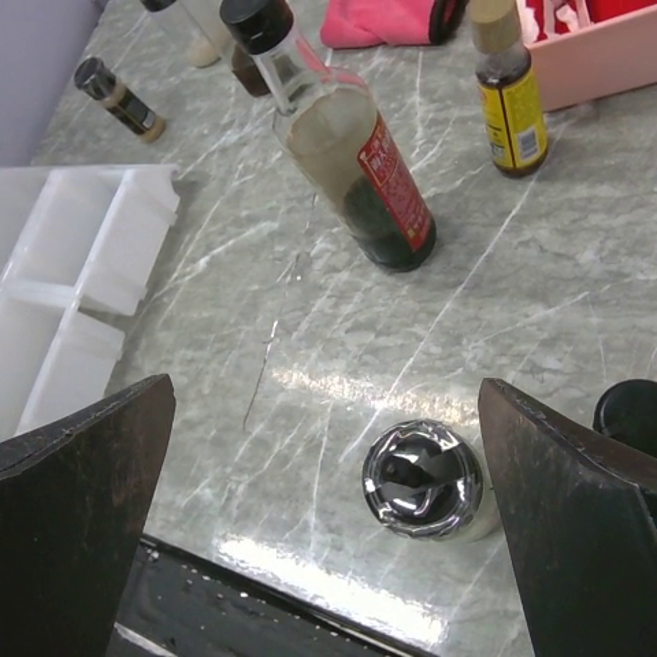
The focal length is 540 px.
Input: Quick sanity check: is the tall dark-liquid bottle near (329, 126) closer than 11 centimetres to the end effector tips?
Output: No.
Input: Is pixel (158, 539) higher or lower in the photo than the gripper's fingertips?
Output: Lower.
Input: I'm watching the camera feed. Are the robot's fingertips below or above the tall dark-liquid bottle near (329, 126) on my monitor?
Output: Below.
